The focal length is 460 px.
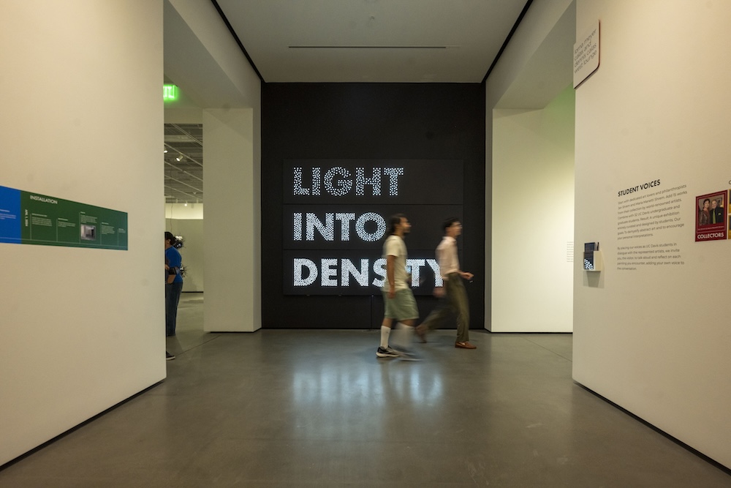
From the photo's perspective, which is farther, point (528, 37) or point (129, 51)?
point (528, 37)

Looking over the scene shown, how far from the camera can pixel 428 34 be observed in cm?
573

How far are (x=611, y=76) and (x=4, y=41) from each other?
3784 millimetres

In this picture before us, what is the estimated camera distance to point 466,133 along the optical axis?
7.14m

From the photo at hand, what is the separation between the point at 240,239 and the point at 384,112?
2932 millimetres

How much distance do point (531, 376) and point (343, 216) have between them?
12.0ft

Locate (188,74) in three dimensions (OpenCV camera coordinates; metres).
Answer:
(-2.11, -2.03, 5.50)

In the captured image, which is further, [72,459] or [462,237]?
[462,237]

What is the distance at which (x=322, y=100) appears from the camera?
7199 mm

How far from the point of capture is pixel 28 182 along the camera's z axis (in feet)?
8.07

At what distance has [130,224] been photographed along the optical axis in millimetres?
3449

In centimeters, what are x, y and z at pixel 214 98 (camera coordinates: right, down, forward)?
(-206, -198, 629)

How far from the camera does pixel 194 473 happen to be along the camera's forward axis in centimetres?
221

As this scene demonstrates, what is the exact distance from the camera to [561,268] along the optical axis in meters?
6.53

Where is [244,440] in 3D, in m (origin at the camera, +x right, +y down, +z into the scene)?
(-0.69, 1.11, 2.62)

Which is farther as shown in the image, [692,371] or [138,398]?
[138,398]

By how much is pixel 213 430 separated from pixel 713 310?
2.84 m

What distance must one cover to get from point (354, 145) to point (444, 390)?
4.48m

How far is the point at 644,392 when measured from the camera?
2920mm

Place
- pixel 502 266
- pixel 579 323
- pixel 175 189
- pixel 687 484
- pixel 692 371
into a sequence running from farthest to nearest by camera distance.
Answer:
pixel 175 189 > pixel 502 266 > pixel 579 323 > pixel 692 371 > pixel 687 484

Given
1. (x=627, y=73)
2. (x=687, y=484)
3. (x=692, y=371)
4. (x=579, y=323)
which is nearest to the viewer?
(x=687, y=484)

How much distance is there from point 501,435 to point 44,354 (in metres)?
2.63

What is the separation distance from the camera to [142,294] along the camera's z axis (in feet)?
11.8
